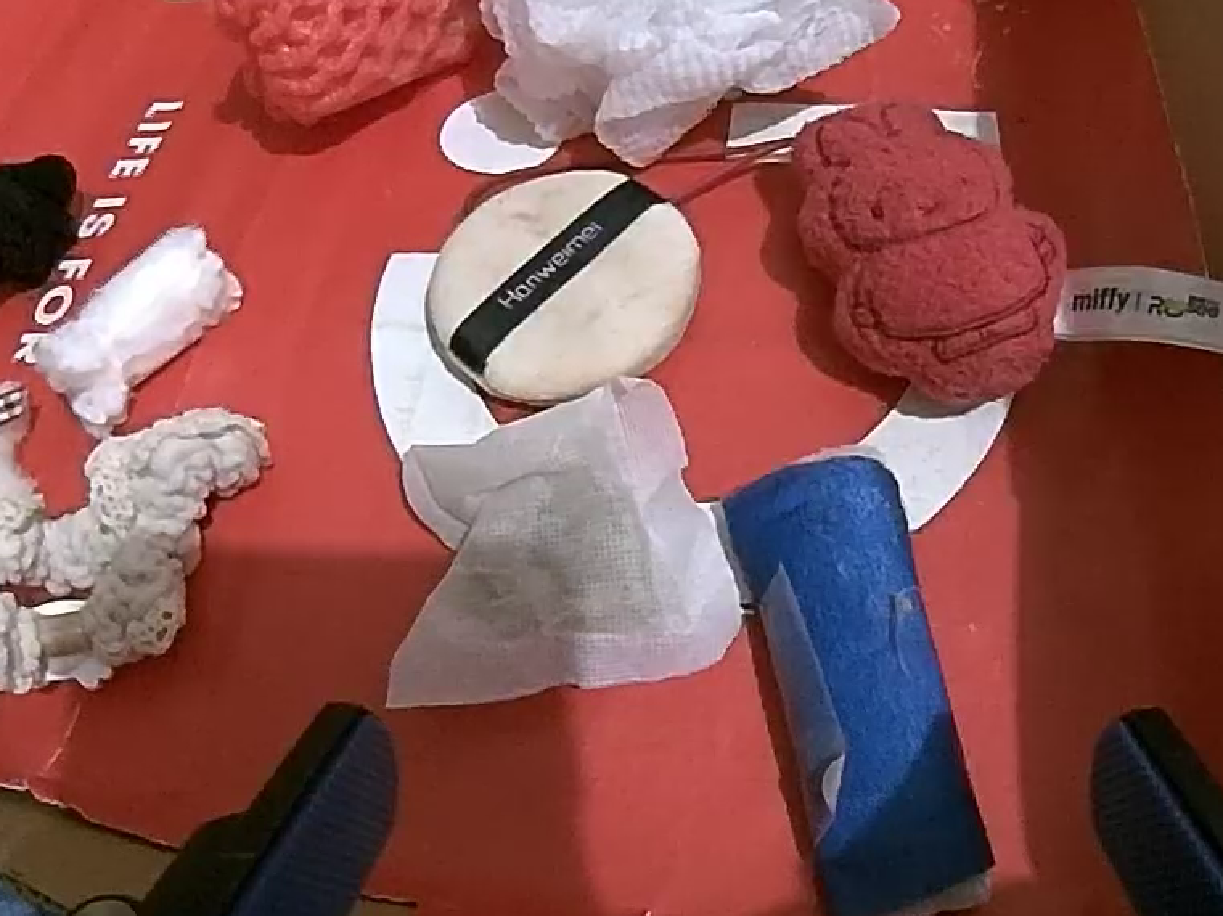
What's the as-the-crow-flies distance from the tissue sachet at (571, 560) to the blue roll at (858, 682)? In centimeters, please. Roughly is fine. 5 cm
width of the red plush? In centimeters, please. Roughly is fine. 4 cm
How far are the powder puff at (571, 285) and the red plush at (932, 254) from each other? In centimeters, please. Roughly is fine. 7 cm
